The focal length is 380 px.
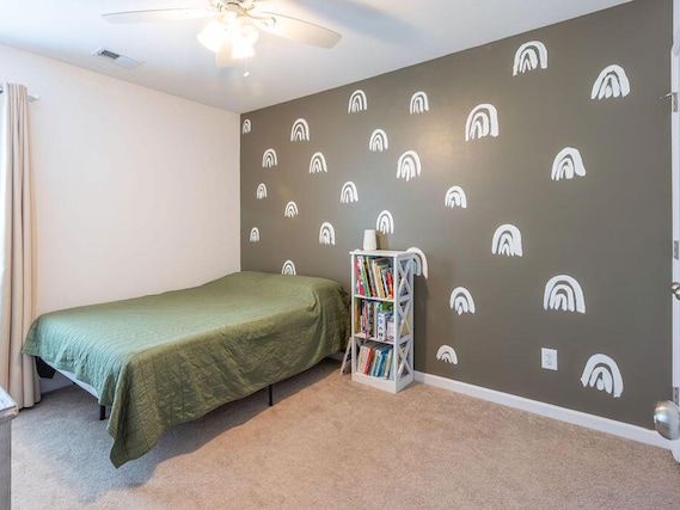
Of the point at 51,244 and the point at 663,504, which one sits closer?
the point at 663,504

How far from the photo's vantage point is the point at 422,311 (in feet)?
9.15

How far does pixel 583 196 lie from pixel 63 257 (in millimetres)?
3433

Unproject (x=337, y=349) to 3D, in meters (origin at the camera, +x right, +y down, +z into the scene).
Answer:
(-0.02, 0.74, 2.96)

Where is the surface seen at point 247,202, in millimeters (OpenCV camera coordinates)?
(-945, -540, 3863)

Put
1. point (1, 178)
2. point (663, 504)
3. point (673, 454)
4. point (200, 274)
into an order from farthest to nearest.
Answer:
point (200, 274)
point (1, 178)
point (673, 454)
point (663, 504)

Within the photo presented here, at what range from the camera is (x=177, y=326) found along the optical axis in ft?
7.06

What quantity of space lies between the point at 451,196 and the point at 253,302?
63.7 inches

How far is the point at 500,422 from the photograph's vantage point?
7.31 ft

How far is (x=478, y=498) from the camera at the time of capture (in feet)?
5.28

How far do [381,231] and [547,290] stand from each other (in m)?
1.22

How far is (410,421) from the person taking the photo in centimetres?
224

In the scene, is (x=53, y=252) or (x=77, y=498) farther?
(x=53, y=252)

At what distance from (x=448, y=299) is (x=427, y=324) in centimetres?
26

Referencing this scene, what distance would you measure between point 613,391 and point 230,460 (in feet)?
6.87

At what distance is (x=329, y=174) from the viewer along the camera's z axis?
3.24m

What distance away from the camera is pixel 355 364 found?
284 centimetres

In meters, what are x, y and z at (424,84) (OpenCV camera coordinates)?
(0.61, -1.22, 2.69)

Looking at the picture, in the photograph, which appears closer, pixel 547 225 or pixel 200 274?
pixel 547 225

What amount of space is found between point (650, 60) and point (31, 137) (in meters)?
3.70

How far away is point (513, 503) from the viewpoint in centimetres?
158

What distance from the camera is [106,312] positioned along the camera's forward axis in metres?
2.51

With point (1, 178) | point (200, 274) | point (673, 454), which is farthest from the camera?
point (200, 274)
